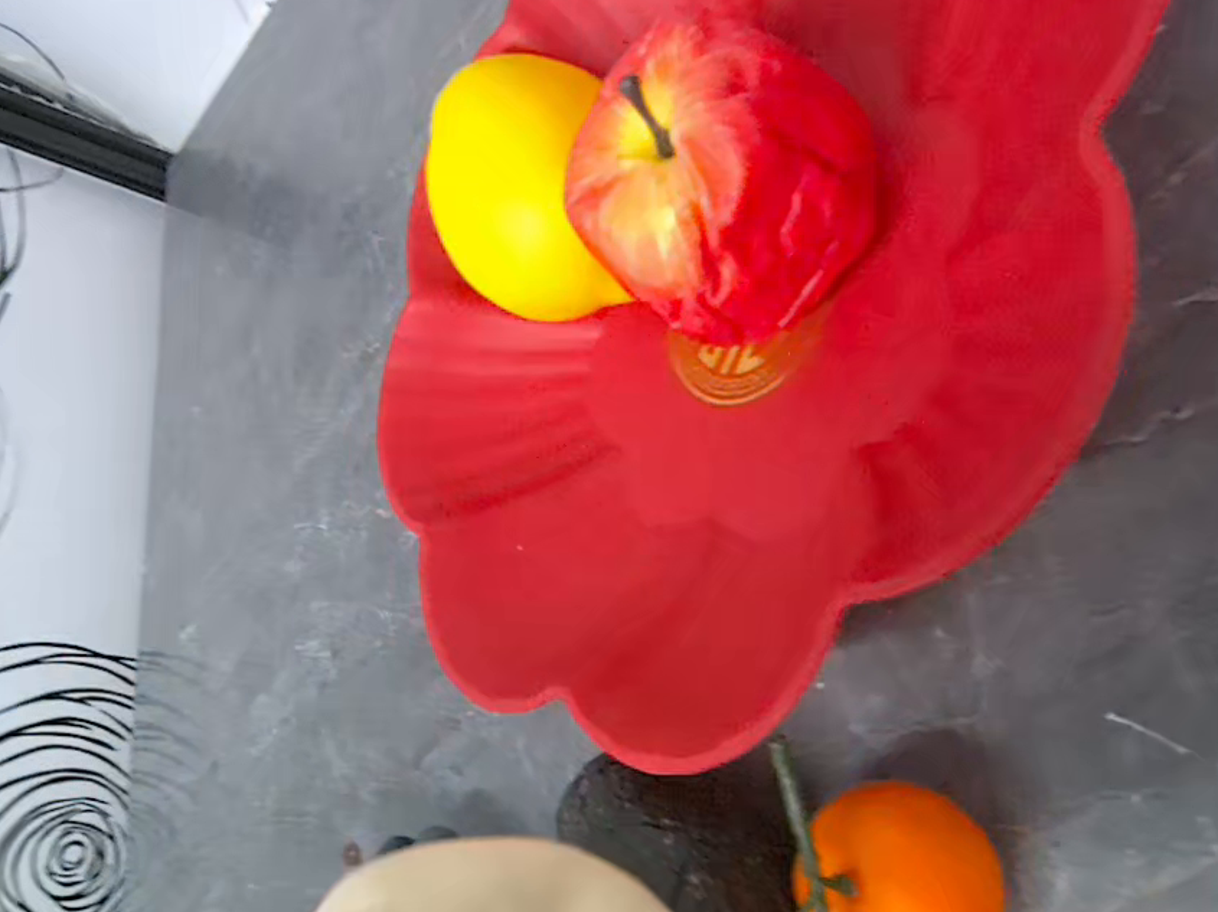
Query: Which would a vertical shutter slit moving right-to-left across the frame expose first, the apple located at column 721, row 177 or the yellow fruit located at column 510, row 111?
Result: the apple
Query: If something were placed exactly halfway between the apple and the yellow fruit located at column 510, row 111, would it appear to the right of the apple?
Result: no
